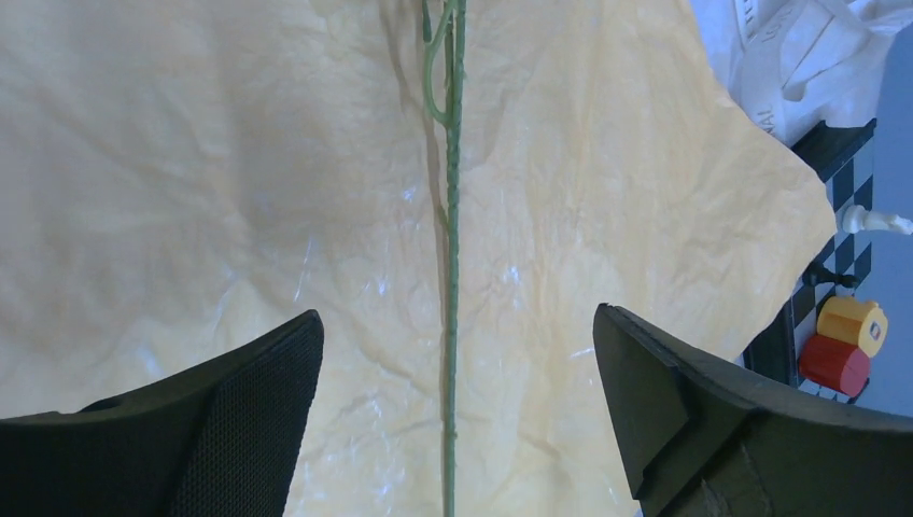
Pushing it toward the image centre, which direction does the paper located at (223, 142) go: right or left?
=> right
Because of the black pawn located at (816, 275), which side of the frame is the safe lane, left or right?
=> left
